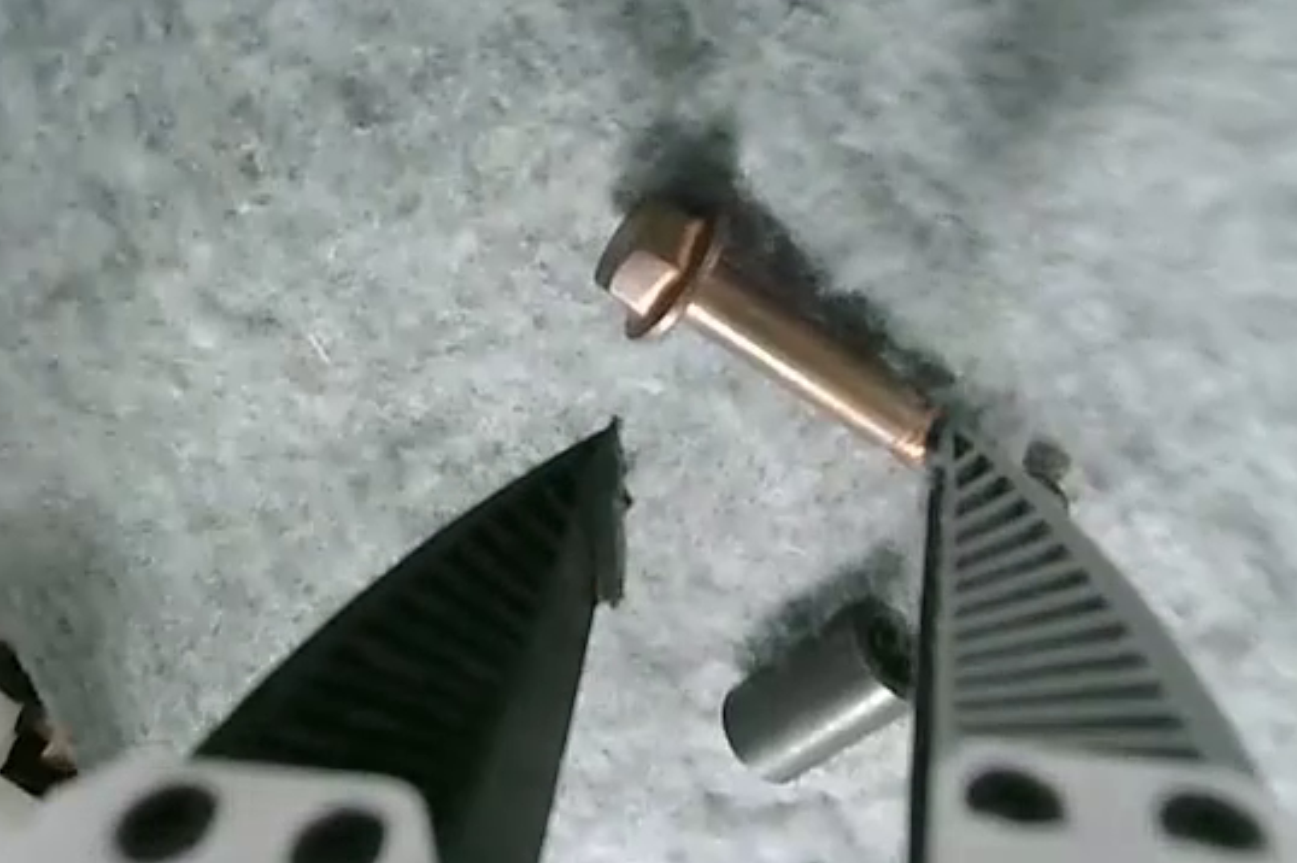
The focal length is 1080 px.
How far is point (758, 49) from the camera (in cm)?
13.1
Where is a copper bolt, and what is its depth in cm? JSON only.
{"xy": [765, 331], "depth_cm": 14.4}
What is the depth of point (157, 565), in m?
0.204
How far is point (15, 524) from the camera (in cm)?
20.6
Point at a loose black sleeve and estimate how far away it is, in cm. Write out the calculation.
Location: (813, 690)
Edge pixels: (791, 646), (856, 742)
Apparent size = sqrt((856 - 791)**2 + (742 - 646)**2) = 116 px
Real size ~ 1.8 cm
Depth = focal length * real size / apparent size = 1080 * 1.8 / 116 = 16.8 cm
